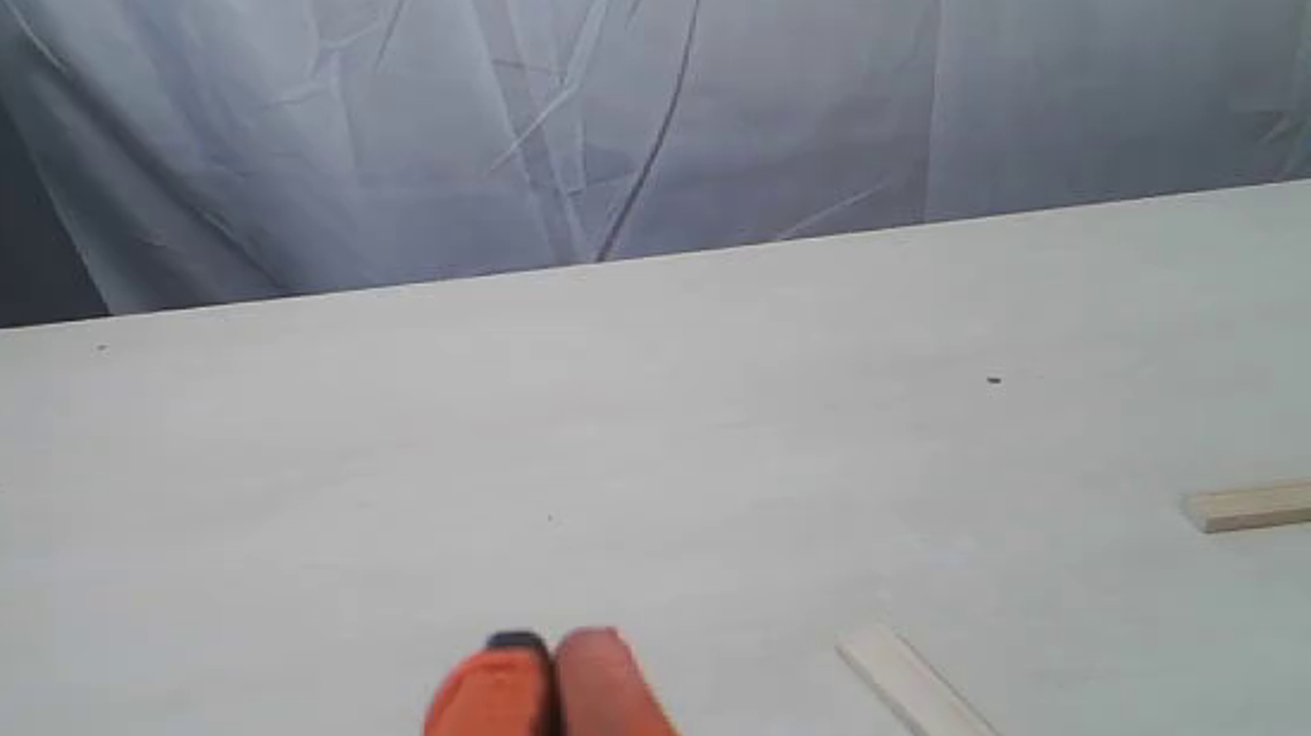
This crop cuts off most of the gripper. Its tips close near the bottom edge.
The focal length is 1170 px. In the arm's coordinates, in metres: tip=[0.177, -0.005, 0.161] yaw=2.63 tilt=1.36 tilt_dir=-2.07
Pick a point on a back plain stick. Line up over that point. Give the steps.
Back plain stick: at (1245, 508)
Spot straight below the gripper: below the image
Gap right in the image ≈ 0.243 m
Gap up in the image ≈ 0.261 m
Image right, in the arm's axes = (cos(yaw), sin(yaw)) = (cos(2.63), sin(2.63)) = (-0.872, 0.490)
Image up, in the arm's axes = (-sin(yaw), cos(yaw)) = (-0.490, -0.872)
Move = gap right × image right + gap up × image up = 0.243 × (-0.872, 0.490) + 0.261 × (-0.490, -0.872) = (-0.340, -0.109) m
Goal = tip + move = (0.177, -0.005) + (-0.340, -0.109) = (-0.163, -0.114) m
Length of the move = √((-0.340)² + (-0.109)²) = 0.357 m
Already lined up (within 0.02 m)? 0.357 ≥ 0.02, so no
